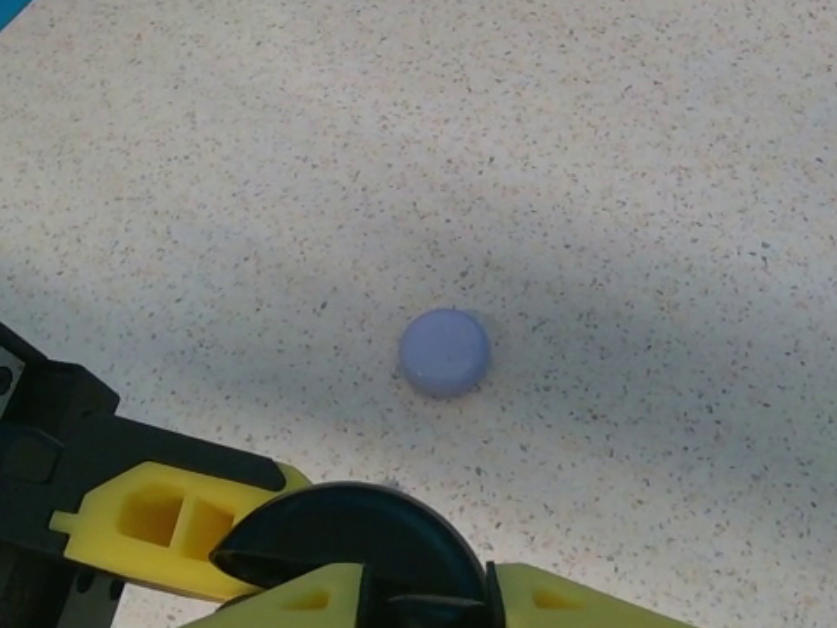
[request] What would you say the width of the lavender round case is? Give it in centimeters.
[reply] 4.9 cm
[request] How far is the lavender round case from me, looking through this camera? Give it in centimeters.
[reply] 36.9 cm
